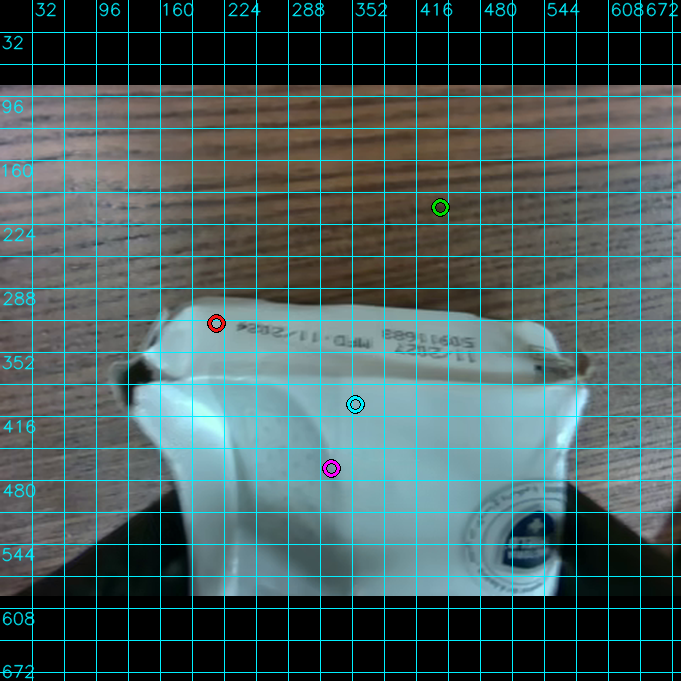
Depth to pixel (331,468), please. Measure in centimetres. 6.7 cm
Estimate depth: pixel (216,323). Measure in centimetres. 7.3 cm
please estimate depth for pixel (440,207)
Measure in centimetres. 9.2 cm
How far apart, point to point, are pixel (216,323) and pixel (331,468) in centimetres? 2.8 cm
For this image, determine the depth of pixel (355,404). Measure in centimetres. 6.5 cm
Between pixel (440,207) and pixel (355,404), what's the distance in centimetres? 4.9 cm
